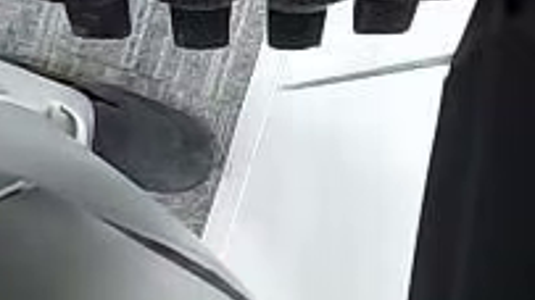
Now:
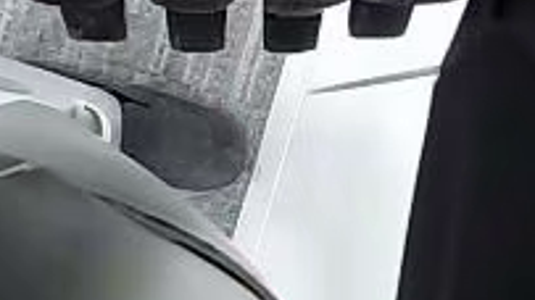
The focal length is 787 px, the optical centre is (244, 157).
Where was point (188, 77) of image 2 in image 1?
[159, 73]
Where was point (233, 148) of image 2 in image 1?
[202, 149]
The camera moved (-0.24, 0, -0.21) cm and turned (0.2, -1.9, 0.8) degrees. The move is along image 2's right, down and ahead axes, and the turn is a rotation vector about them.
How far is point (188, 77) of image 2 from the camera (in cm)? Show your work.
Same point in image 1: (159, 73)
Lens distortion: small
Without the rotation = (159, 73) rotated by (-0.2, 1.9, -0.8) degrees = (184, 77)
Shift in x = 184 − 188 = -4 px, too small to triangulate
Estimated depth ≈ 61.3 cm
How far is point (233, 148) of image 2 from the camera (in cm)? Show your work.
Same point in image 1: (202, 149)
Lens distortion: small
Without the rotation = (202, 149) rotated by (-0.2, 1.9, -0.8) degrees = (228, 152)
Shift in x = 228 − 233 = -5 px, too small to triangulate
Estimated depth ≈ 62.3 cm
